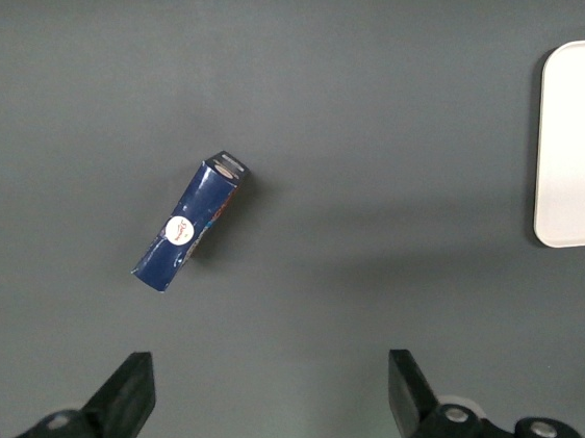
Pixel (x=437, y=351): more than 90 centimeters from the lens or not?
A) Yes
B) No
B) No
the camera and pixel (x=277, y=6) less than 80 centimeters apart?
A) Yes
B) No
A) Yes
Estimate the camera's range to pixel (x=77, y=261).
A) 106.5 centimeters
B) 409.6 centimeters
C) 208.9 centimeters
D) 54.3 centimeters
D) 54.3 centimeters
Would you say pixel (x=372, y=278) is behind pixel (x=451, y=87), depth-wise, from the camera's view?
A) No
B) Yes
B) Yes
Compare pixel (x=277, y=428) with pixel (x=372, y=189): which one is closer to the camera?
A) pixel (x=372, y=189)
B) pixel (x=277, y=428)
A) pixel (x=372, y=189)
how far pixel (x=372, y=189) from pixel (x=77, y=261)
A) 40.2 centimeters
B) 83.4 centimeters
C) 19.4 centimeters
A) 40.2 centimeters
Estimate the distance that separates pixel (x=372, y=278) and pixel (x=277, y=428).
A) 118.2 centimeters
B) 241.8 centimeters
C) 57.8 centimeters
D) 28.3 centimeters
D) 28.3 centimeters
